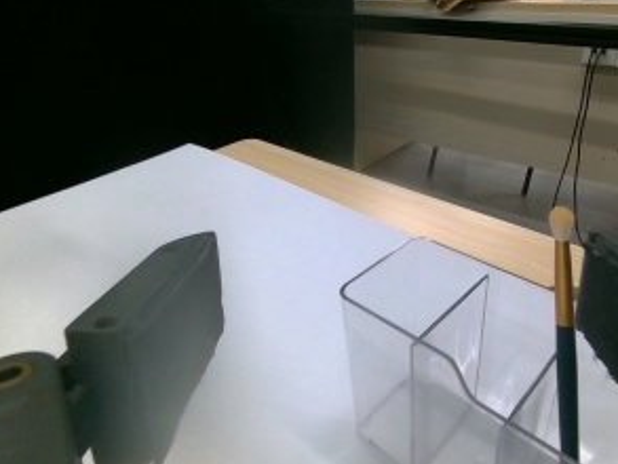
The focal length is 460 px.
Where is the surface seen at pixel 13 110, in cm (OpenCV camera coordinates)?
(-58.1, -24.2, 97.2)

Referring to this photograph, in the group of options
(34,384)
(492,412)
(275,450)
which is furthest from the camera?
(275,450)

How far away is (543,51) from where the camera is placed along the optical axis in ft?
4.069

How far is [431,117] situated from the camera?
1.618 metres

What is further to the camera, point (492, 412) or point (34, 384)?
point (492, 412)

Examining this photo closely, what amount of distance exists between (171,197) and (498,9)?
114.8 cm

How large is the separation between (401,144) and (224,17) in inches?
44.69

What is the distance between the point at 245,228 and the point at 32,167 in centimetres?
77.1

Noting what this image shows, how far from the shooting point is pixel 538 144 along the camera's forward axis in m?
1.370

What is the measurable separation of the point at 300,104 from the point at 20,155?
0.814 m

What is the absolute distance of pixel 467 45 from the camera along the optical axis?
55.07 inches

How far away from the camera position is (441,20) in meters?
1.045

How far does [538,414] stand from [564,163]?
1.379 meters

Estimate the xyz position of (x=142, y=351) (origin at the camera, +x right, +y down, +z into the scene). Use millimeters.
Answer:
(-23, 17, 67)

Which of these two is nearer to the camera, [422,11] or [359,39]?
[422,11]

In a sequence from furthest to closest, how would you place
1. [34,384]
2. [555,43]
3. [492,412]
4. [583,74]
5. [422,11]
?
[422,11], [583,74], [555,43], [492,412], [34,384]

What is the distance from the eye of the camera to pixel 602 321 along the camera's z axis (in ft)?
0.275

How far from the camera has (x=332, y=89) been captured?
1407mm

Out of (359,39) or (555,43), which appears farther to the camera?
(359,39)

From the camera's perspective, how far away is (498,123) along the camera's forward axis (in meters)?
1.439

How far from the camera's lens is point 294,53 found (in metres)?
1.441

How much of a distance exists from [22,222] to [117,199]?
0.317ft

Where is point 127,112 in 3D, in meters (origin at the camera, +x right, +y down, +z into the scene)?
(-0.444, -0.296, 1.186)
